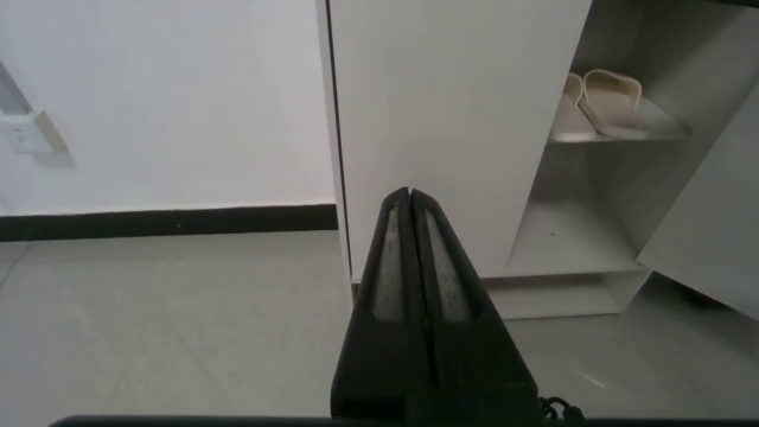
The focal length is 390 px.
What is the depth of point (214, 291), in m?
0.78
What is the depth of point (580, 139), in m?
0.51
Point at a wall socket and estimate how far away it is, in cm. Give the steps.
Pixel: (27, 129)
Edge pixels: (29, 112), (35, 153)
Apparent span = sqrt((35 - 29)^2 + (153 - 112)^2) = 41 px
True span: about 7.7 cm
Distance from the camera = focal length * true span / apparent span = 390 * 7.7 / 41 = 73.2 cm
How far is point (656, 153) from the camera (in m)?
0.61
